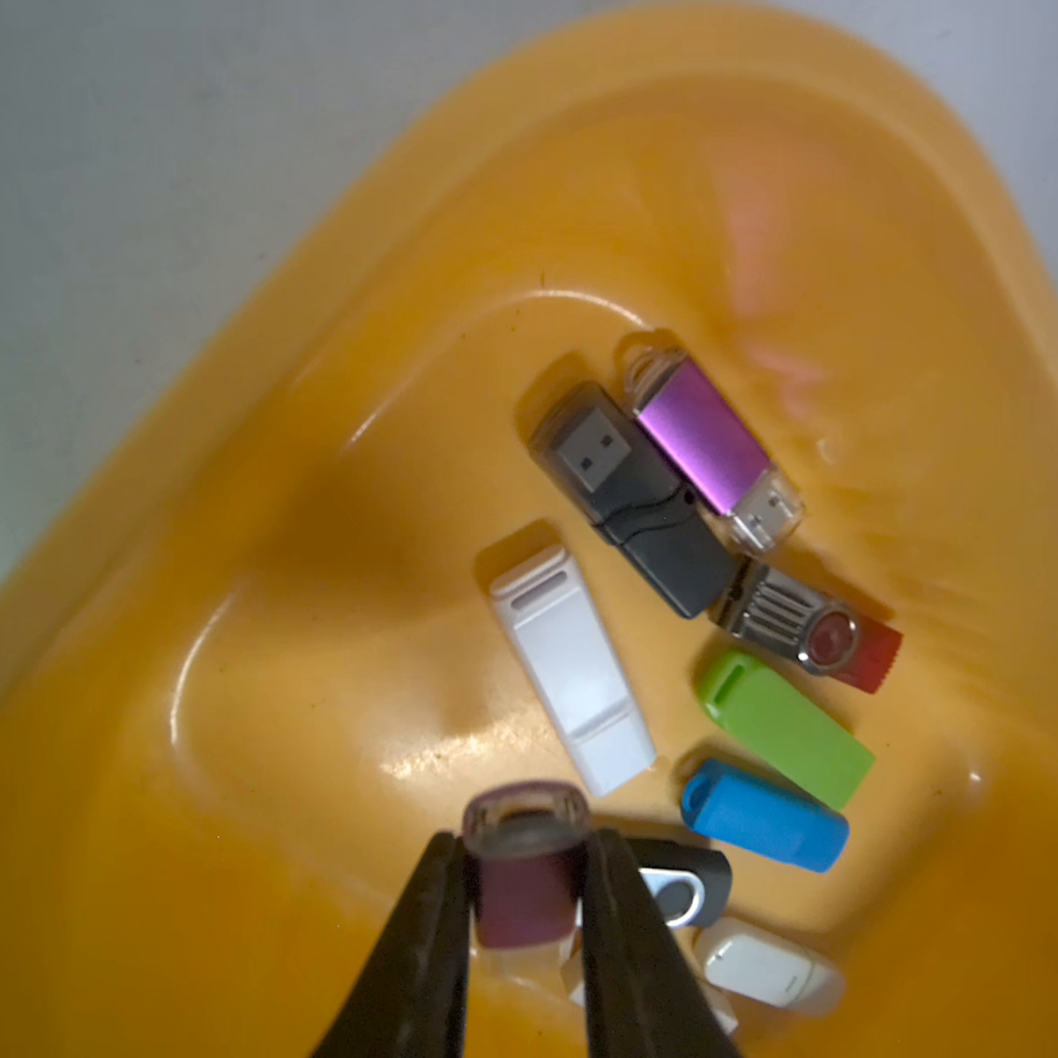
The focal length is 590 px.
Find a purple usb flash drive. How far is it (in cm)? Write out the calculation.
Location: (524, 893)
Endpoints: (475, 874), (580, 855)
Size in pixels = √((580 − 475)² + (874 − 855)²) = 107 px
Physical size ≈ 1.5 cm
Distance = focal length × physical size ÷ size in pixels = 590 × 1.5 ÷ 107 = 8.3 cm
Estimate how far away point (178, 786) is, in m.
0.122
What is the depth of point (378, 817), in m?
0.136
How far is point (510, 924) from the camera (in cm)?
8.8
